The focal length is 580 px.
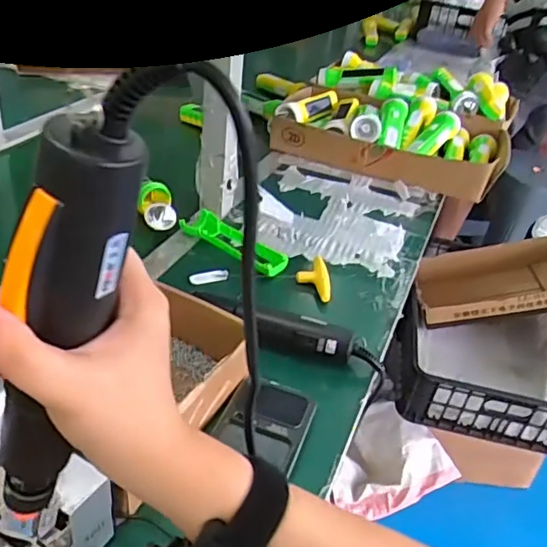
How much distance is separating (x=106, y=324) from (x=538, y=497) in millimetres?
1426

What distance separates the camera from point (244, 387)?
584mm

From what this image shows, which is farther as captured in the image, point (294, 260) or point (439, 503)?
point (439, 503)

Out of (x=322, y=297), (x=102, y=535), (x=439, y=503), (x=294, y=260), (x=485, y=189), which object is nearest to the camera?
(x=102, y=535)

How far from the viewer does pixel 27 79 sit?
4.402 ft

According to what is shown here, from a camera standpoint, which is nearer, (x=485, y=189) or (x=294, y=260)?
(x=294, y=260)

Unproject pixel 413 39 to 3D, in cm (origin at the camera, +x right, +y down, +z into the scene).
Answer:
(48.9, -82.1, 204.1)

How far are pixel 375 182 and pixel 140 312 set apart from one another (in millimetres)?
827

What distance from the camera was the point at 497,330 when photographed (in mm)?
1393

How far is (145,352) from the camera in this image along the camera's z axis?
25.3cm

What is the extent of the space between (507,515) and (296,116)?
1.084 m

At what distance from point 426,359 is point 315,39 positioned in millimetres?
1533

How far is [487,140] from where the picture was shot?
1.097m

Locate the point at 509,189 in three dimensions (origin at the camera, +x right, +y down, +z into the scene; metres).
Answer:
(0.676, -0.241, 1.659)

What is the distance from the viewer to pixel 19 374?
0.219 meters

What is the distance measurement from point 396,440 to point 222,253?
0.692 m

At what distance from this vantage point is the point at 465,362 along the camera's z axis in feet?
4.296

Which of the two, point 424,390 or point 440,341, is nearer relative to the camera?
point 424,390

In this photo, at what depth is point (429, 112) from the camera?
1102mm

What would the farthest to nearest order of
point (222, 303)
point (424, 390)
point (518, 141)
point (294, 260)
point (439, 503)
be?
point (518, 141) → point (439, 503) → point (424, 390) → point (294, 260) → point (222, 303)

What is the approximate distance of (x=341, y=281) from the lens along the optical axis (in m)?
0.769

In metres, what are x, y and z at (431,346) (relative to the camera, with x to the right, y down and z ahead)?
(0.372, 0.171, 1.356)

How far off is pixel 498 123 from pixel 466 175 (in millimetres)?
198
